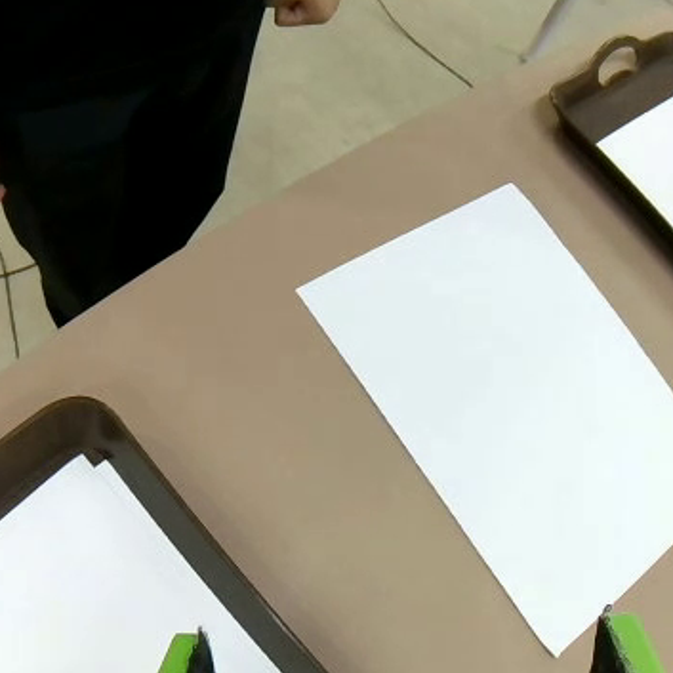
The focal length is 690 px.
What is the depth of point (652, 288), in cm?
53.1
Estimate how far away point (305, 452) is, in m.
0.420
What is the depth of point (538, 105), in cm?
56.4
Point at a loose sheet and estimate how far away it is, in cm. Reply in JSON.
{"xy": [511, 407], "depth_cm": 46.4}
